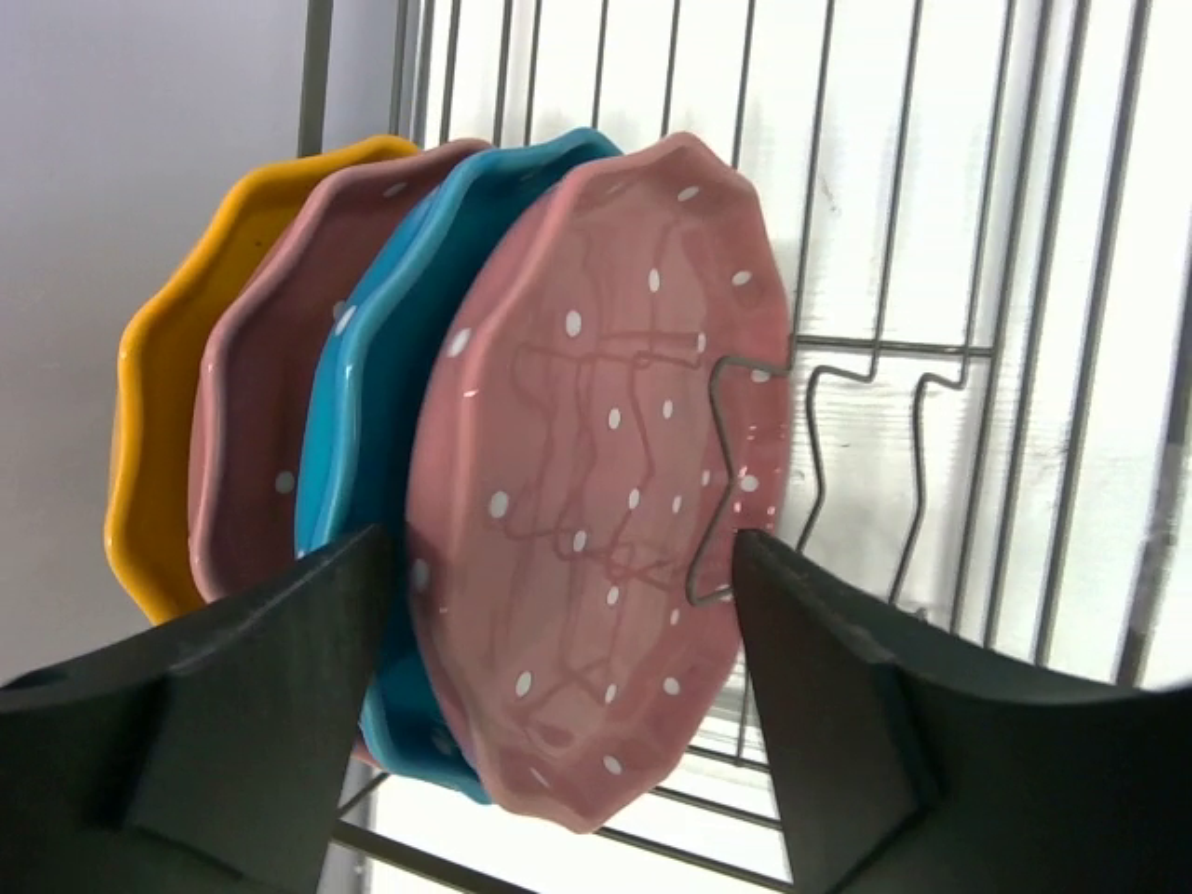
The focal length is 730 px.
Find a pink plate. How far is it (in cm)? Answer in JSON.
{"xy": [568, 475], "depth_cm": 17.3}
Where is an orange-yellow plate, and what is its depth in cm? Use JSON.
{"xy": [162, 343], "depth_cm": 17.0}
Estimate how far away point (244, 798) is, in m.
0.09
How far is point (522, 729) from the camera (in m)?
0.17
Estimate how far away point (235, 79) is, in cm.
28.5
